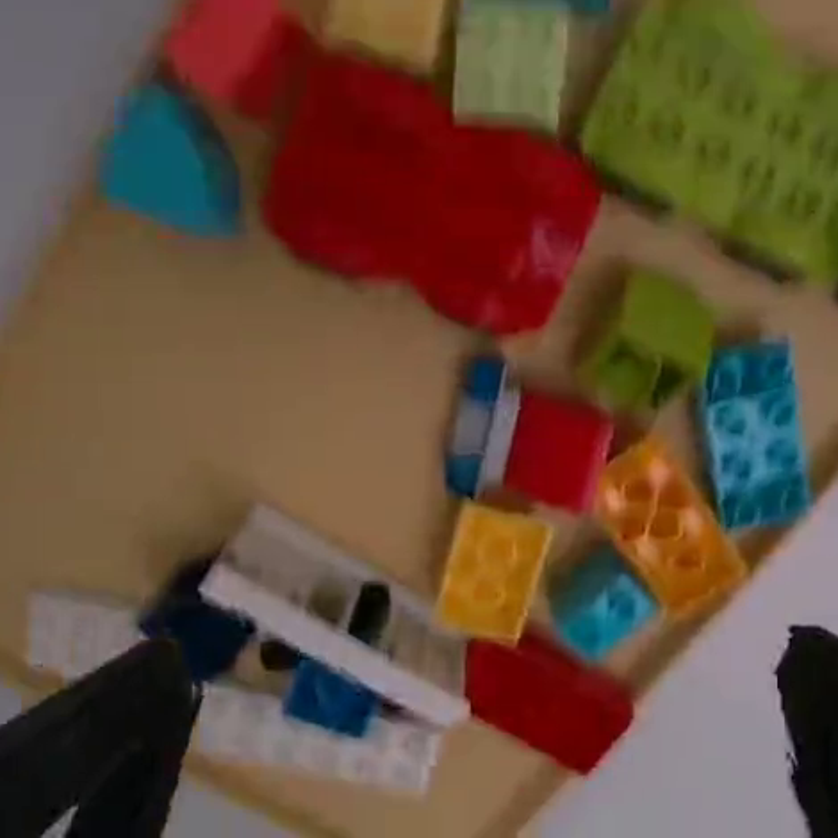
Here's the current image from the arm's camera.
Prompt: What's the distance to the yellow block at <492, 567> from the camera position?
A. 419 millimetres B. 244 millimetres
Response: B.

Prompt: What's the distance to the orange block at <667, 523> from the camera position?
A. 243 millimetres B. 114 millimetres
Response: A.

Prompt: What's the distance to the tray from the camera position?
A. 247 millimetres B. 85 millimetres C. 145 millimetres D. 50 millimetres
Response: A.

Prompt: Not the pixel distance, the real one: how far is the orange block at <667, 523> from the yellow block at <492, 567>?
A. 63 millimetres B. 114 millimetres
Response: A.

